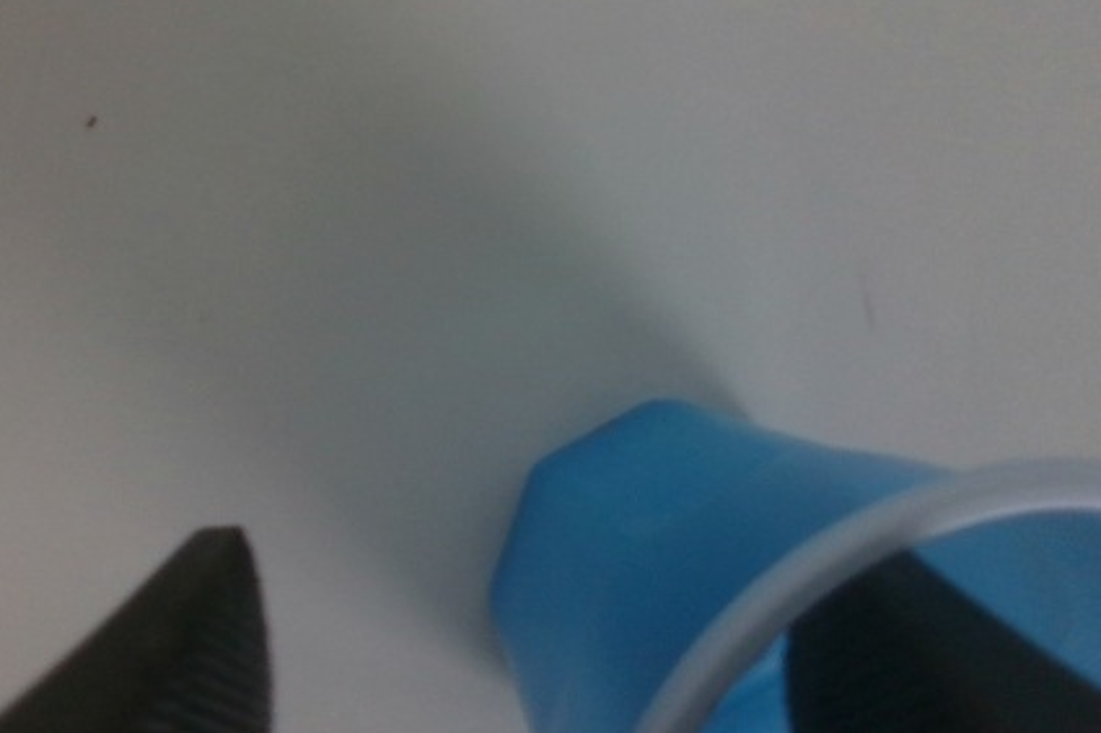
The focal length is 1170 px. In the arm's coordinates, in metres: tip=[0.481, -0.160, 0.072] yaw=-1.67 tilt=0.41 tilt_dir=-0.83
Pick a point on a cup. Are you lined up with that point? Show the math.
Cup: pixel (708, 555)
Where the gripper would land: (453, 502)
Error right in the picture ~ 0.021 m
Error up in the picture ~ -0.001 m
Picture right, in the arm's axes = (cos(yaw), sin(yaw)) = (cos(-1.67), sin(-1.67)) = (-0.099, -0.995)
Picture up, in the arm's axes = (-sin(yaw), cos(yaw)) = (0.995, -0.099)
Move = error right * picture right + error up * picture up = 0.021 * (-0.099, -0.995) + (-0.001) * (0.995, -0.099) = (-0.003, -0.021) m
New position = tip + move = (0.481, -0.160) + (-0.003, -0.021) = (0.478, -0.181) m
Length of the move = sqrt((-0.003)**2 + (-0.021)**2) = 0.021 m
Lined up (within 0.02 m)? 0.021 >= 0.02, so no
